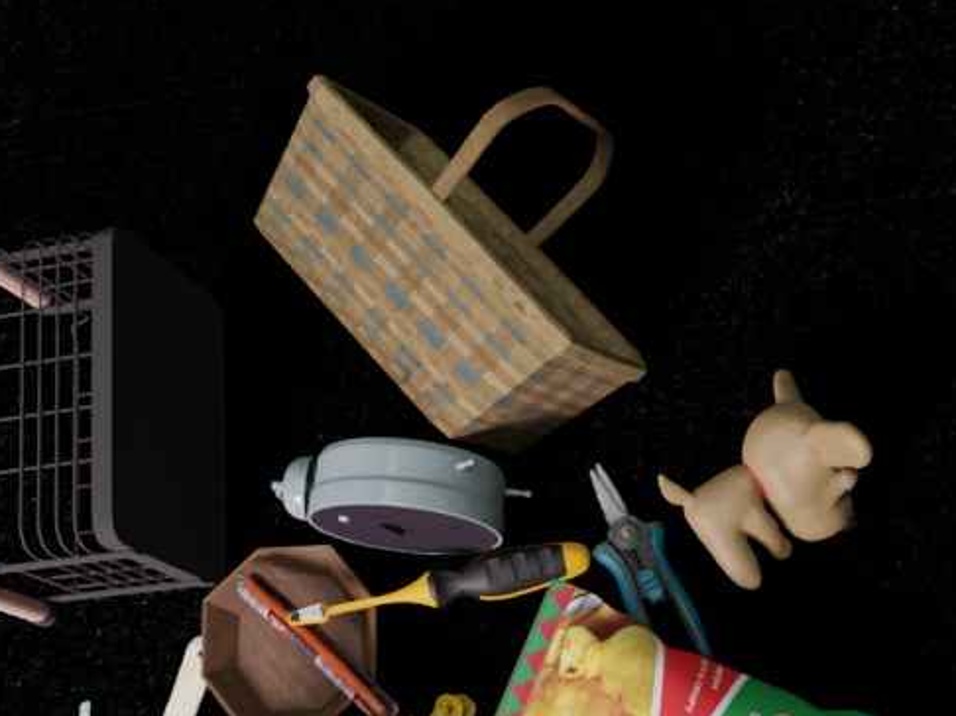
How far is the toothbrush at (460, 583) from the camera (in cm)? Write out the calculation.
Opposite edges: (290, 617), (591, 556)
True span across the line of sight ≈ 19.5 cm
Span in pixels = √((591 - 290)² + (617 - 556)²) = 307 px
Focal length ≈ 1800 px
Distance from the camera = focal length × true span / span in pixels = 1800 × 19.5 / 307 = 114.3 cm
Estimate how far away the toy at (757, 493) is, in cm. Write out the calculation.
Opposite edges: (711, 557), (856, 427)
True span across the line of sight ≈ 11.6 cm
Span in pixels = √((856 - 711)² + (557 - 427)²) = 195 px
Distance from the camera = focal length × true span / span in pixels = 1800 × 11.6 / 195 = 107.1 cm
